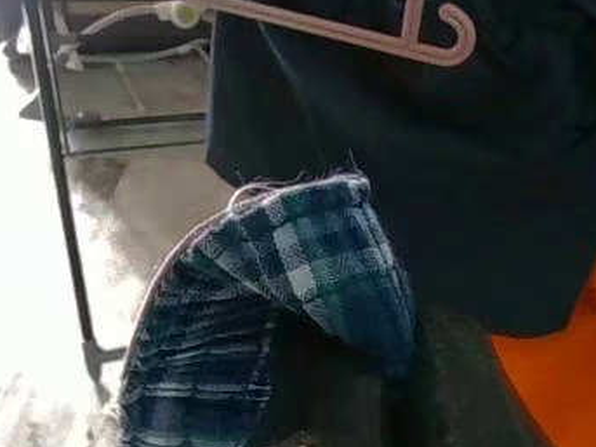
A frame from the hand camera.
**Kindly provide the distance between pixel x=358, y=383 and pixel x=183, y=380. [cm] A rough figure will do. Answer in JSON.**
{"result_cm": 4}

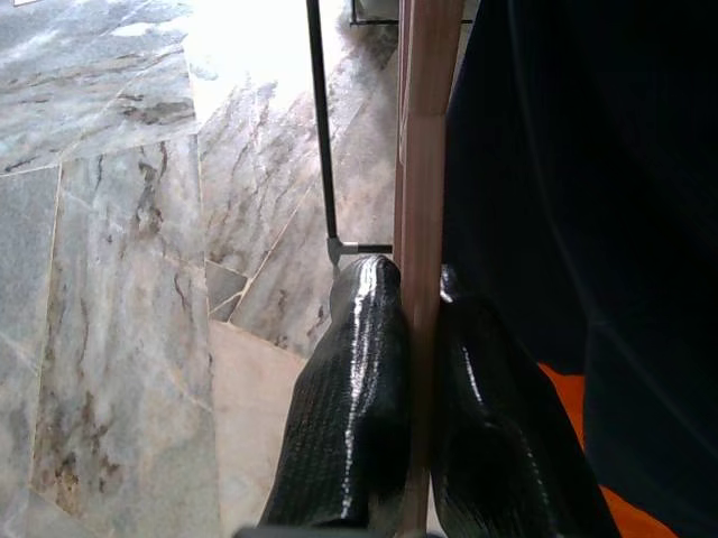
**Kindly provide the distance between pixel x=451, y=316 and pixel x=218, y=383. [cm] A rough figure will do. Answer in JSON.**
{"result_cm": 77}

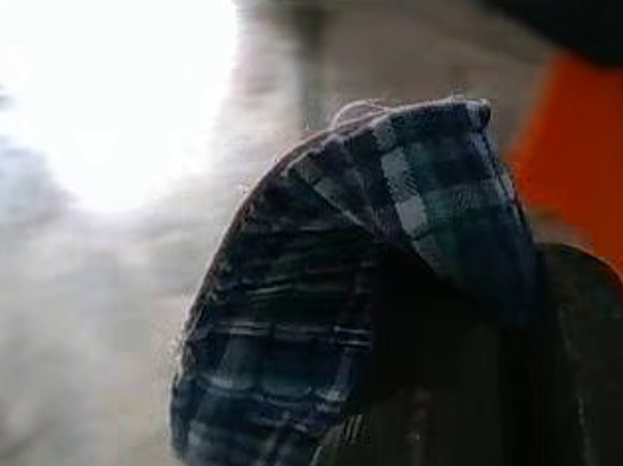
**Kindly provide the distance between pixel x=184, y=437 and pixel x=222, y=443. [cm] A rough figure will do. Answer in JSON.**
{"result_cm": 1}

